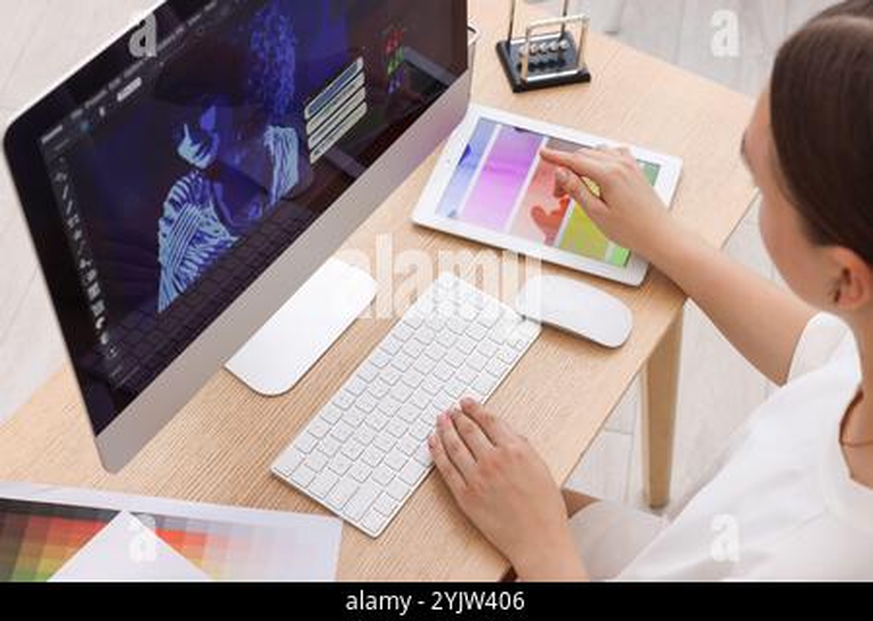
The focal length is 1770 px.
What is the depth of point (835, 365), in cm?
165.3
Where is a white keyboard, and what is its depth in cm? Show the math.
Pixel: (404, 402)
Edge pixels: (317, 499), (495, 299)
Size in pixels = √((495 − 317)² + (499 − 299)²) = 268 px
Physical size ≈ 25.4 cm
Depth = focal length × physical size / size in pixels = 1770 × 25.4 / 268 = 167.8 cm
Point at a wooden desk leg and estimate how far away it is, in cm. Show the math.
Pixel: (660, 414)
Edge pixels: (652, 507), (679, 315)
Size in pixels = √((679 − 652)² + (507 − 315)²) = 194 px
Physical size ≈ 23.6 cm
Depth = focal length × physical size / size in pixels = 1770 × 23.6 / 194 = 215.3 cm
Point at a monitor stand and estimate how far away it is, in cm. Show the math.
Pixel: (303, 328)
Edge pixels: (247, 385), (363, 272)
Size in pixels = √((363 − 247)² + (385 − 272)²) = 162 px
Physical size ≈ 15.8 cm
Depth = focal length × physical size / size in pixels = 1770 × 15.8 / 162 = 172.6 cm
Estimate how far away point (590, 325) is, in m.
1.72
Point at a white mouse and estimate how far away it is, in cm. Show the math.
Pixel: (577, 309)
Edge pixels: (518, 294), (631, 328)
Size in pixels = √((631 − 518)² + (328 − 294)²) = 118 px
Physical size ≈ 11.5 cm
Depth = focal length × physical size / size in pixels = 1770 × 11.5 / 118 = 172.5 cm
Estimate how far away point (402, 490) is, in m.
1.63
